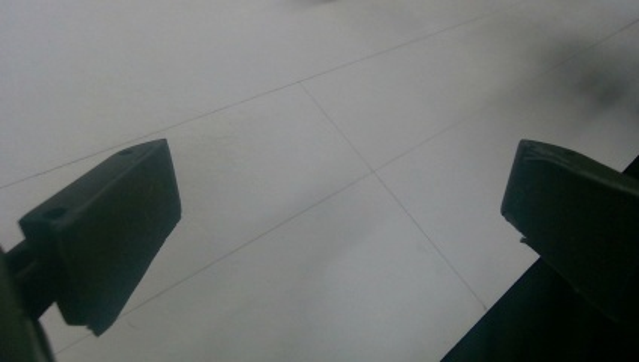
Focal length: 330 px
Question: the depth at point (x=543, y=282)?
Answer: 20.7 centimetres.

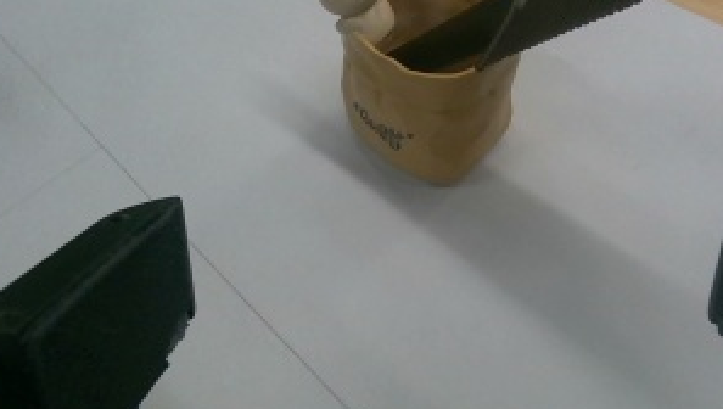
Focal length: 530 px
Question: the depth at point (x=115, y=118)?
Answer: 31.6 centimetres.

